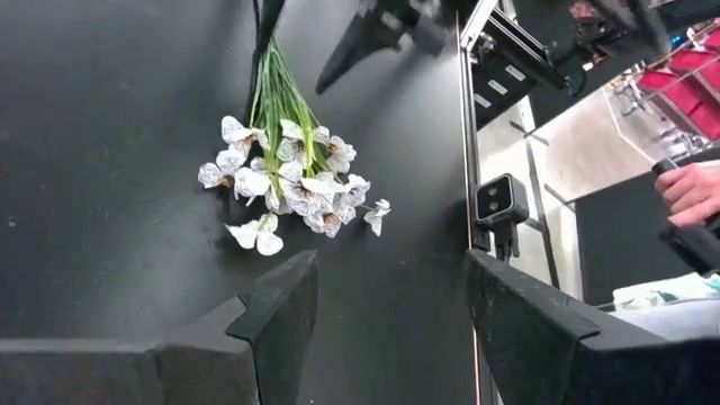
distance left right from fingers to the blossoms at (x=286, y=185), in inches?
left 2.5
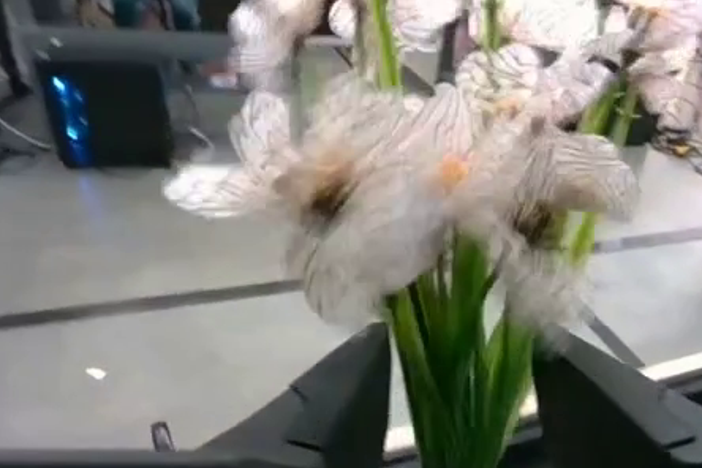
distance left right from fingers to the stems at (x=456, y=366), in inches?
left 0.1
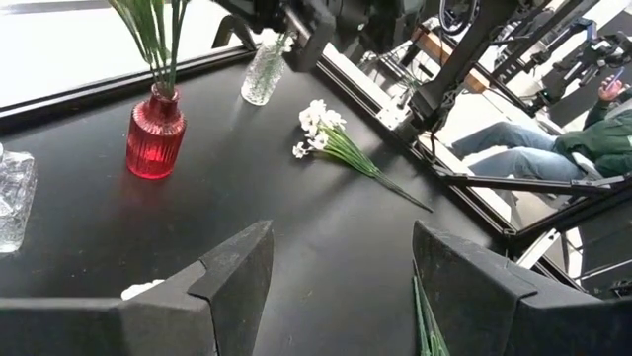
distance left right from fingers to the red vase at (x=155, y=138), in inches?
left 7.8
